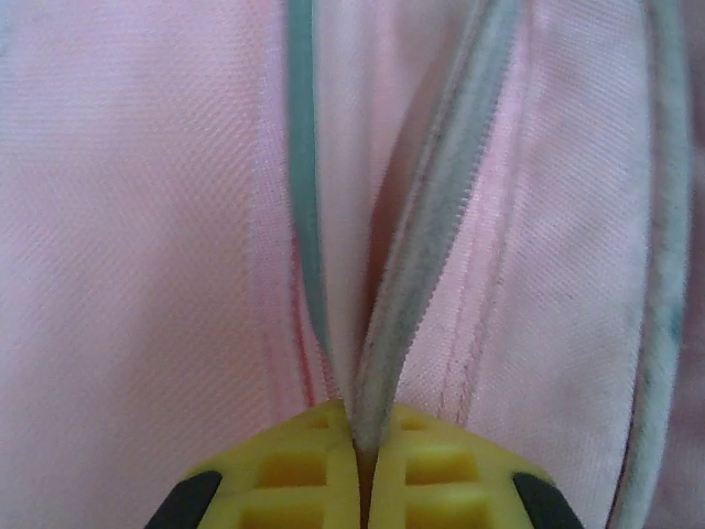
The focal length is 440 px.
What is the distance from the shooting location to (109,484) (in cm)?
10.9

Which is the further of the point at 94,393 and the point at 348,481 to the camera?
the point at 94,393

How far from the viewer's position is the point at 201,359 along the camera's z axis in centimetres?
11.1

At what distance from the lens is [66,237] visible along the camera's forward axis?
0.116 meters

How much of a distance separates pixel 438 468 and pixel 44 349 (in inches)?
4.13

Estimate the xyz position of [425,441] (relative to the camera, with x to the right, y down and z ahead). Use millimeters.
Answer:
(13, 29, 73)

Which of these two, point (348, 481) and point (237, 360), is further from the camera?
point (237, 360)

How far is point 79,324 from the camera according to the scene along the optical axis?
114mm

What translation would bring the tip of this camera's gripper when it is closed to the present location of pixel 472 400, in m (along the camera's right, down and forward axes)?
(0.027, -0.003, 0.006)

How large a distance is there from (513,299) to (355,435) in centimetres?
5.2

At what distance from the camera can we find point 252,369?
110 mm

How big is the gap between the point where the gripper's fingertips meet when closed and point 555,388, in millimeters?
47

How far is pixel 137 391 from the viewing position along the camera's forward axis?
0.368 feet

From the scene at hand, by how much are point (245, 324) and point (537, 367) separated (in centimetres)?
7.1

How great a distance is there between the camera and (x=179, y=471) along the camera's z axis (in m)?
0.109

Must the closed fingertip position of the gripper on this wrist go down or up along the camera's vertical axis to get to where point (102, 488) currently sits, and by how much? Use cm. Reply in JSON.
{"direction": "down", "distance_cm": 2.2}

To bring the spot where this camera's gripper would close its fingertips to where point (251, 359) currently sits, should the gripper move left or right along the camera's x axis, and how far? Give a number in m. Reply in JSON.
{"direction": "left", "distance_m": 0.026}

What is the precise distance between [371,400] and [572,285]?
0.183 feet

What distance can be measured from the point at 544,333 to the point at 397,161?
0.177 feet

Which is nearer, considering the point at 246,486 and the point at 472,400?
the point at 246,486

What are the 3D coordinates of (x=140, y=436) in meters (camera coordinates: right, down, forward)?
(-0.054, 0.043, 0.110)

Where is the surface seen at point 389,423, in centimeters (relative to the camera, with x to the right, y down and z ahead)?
(0.7, 2.8, 7.9)

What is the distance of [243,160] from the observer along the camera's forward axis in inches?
4.18

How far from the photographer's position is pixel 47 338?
114 mm

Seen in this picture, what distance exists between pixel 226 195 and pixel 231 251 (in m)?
0.014
